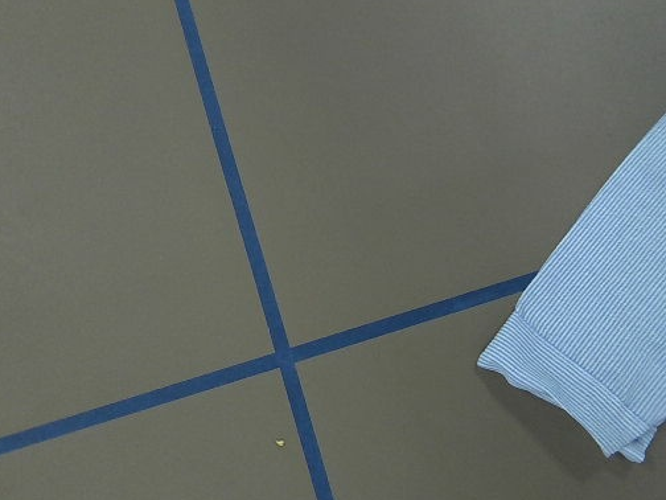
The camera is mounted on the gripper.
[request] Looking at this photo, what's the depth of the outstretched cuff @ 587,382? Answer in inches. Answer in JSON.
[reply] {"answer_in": 14.8}
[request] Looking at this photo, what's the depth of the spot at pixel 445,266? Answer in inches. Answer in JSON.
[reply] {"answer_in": 15.8}
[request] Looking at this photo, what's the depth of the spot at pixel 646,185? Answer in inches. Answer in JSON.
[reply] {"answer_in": 16.0}
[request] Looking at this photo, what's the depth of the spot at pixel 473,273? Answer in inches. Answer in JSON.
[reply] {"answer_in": 15.8}
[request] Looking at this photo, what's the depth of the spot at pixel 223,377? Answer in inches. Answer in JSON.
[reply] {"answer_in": 15.4}
